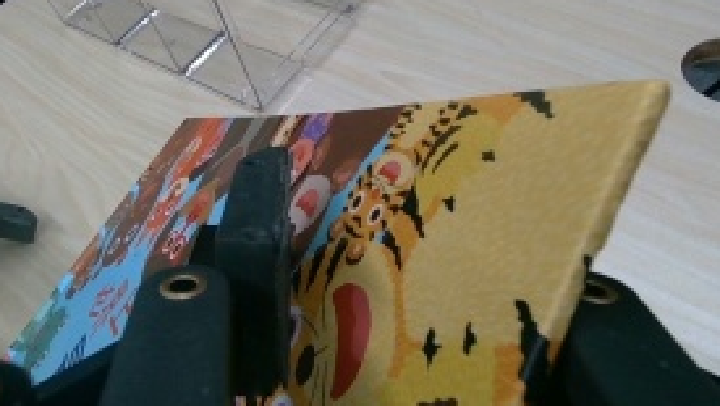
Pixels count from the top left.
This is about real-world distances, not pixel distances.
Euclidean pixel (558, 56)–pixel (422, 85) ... 8.1 centimetres
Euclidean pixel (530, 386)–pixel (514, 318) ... 0.8 centimetres
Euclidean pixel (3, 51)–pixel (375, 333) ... 49.8 centimetres
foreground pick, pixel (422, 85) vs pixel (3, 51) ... Pixel (422, 85)
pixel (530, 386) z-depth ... 6.6 centimetres
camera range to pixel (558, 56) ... 34.5 centimetres
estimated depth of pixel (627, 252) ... 27.6 centimetres
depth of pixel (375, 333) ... 8.5 centimetres
